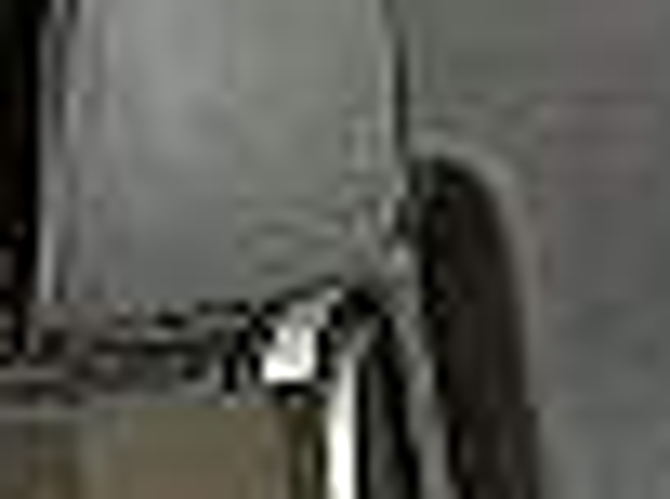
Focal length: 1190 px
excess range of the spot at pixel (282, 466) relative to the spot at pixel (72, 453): 5.7 cm
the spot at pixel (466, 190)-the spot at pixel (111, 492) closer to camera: the spot at pixel (111, 492)
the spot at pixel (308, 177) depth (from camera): 49.7 cm
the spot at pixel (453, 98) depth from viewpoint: 44.4 cm
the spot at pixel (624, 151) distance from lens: 41.9 cm
